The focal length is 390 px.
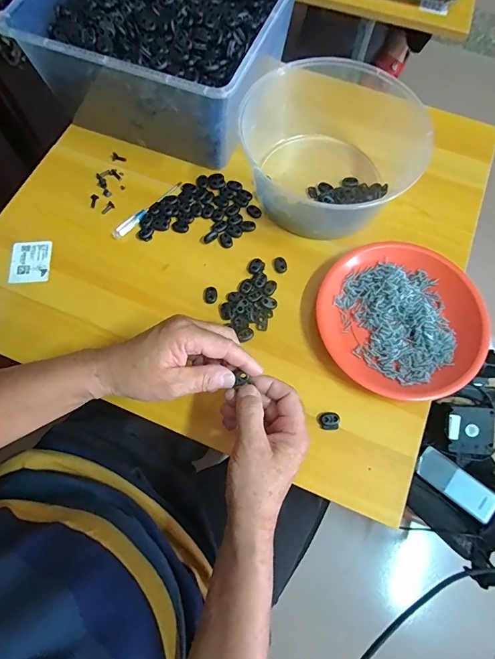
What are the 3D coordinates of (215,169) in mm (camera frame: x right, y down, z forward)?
(-45, -227, 557)

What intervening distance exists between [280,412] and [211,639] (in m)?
0.192

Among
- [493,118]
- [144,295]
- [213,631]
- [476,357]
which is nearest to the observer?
[213,631]

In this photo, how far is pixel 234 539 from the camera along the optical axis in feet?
1.087

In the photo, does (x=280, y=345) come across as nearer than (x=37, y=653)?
No

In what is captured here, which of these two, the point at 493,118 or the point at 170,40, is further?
the point at 493,118

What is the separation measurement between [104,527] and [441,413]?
1.891 ft

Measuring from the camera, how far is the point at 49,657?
23.4cm

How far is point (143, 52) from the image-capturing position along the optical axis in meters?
0.489

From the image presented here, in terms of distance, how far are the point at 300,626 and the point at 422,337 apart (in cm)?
76.0

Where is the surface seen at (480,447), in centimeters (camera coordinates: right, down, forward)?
(38.8, 19.7, 65.4)

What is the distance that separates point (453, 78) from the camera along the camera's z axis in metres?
1.607

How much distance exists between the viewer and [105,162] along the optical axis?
56.1cm

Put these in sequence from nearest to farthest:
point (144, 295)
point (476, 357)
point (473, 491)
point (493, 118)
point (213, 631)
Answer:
1. point (213, 631)
2. point (476, 357)
3. point (144, 295)
4. point (473, 491)
5. point (493, 118)

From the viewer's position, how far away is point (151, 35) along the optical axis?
1.646ft

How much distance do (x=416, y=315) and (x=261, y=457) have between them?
26.3 cm

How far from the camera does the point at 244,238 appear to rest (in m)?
0.522

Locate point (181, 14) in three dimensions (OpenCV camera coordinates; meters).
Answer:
(-0.087, -0.415, 0.518)

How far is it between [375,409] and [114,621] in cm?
31.7

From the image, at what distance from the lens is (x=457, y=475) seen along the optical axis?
25.25 inches

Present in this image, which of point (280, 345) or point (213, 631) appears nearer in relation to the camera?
point (213, 631)

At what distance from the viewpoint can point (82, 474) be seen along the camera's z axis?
47.2cm

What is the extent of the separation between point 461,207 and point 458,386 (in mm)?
266
